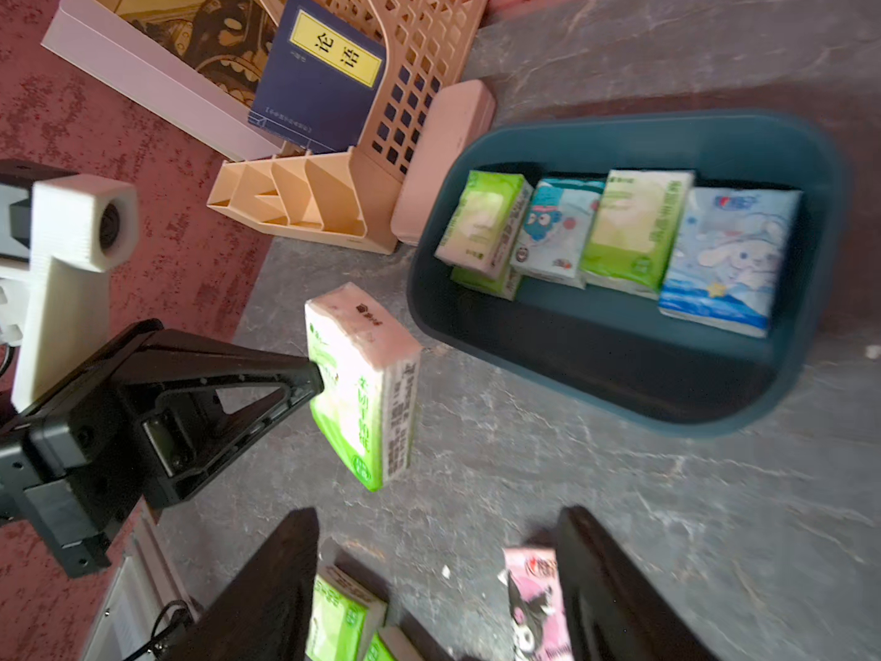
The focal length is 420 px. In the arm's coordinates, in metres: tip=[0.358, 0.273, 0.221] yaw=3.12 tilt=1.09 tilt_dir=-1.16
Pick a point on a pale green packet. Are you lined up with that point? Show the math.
Pale green packet: pixel (494, 200)
Spot straight below the gripper: (657, 529)
Error right in the picture ~ -0.052 m
Error up in the picture ~ 0.202 m
Picture right, in the arm's axes = (cos(yaw), sin(yaw)) = (cos(3.12), sin(3.12)) = (-1.000, 0.022)
Picture up, in the arm's axes = (-sin(yaw), cos(yaw)) = (-0.022, -1.000)
Move = error right * picture right + error up * picture up = -0.052 * (-1.000, 0.022) + 0.202 * (-0.022, -1.000) = (0.048, -0.203) m
New position = tip + move = (0.358, 0.273) + (0.048, -0.203) = (0.406, 0.070) m
Distance to move = sqrt(0.048**2 + (-0.203)**2) = 0.209 m
Lined up (within 0.02 m)? 0.209 >= 0.02, so no
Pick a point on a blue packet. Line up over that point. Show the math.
Blue packet: pixel (736, 223)
Spot straight below the gripper: (657, 529)
Error right in the picture ~ 0.080 m
Error up in the picture ~ 0.143 m
Picture right, in the arm's axes = (cos(yaw), sin(yaw)) = (cos(3.12), sin(3.12)) = (-1.000, 0.022)
Picture up, in the arm's axes = (-sin(yaw), cos(yaw)) = (-0.022, -1.000)
Move = error right * picture right + error up * picture up = 0.080 * (-1.000, 0.022) + 0.143 * (-0.022, -1.000) = (-0.083, -0.141) m
New position = tip + move = (0.358, 0.273) + (-0.083, -0.141) = (0.275, 0.132) m
Distance to move = sqrt((-0.083)**2 + (-0.141)**2) = 0.164 m
Lined up before moving (within 0.02 m)? 0.164 >= 0.02, so no
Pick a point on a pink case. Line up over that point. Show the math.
Pink case: pixel (460, 112)
Spot straight below the gripper: (657, 529)
Error right in the picture ~ -0.096 m
Error up in the picture ~ 0.342 m
Picture right, in the arm's axes = (cos(yaw), sin(yaw)) = (cos(3.12), sin(3.12)) = (-1.000, 0.022)
Picture up, in the arm's axes = (-sin(yaw), cos(yaw)) = (-0.022, -1.000)
Move = error right * picture right + error up * picture up = -0.096 * (-1.000, 0.022) + 0.342 * (-0.022, -1.000) = (0.088, -0.344) m
New position = tip + move = (0.358, 0.273) + (0.088, -0.344) = (0.446, -0.071) m
Distance to move = sqrt(0.088**2 + (-0.344)**2) = 0.355 m
Lined up before moving (within 0.02 m)? 0.355 >= 0.02, so no
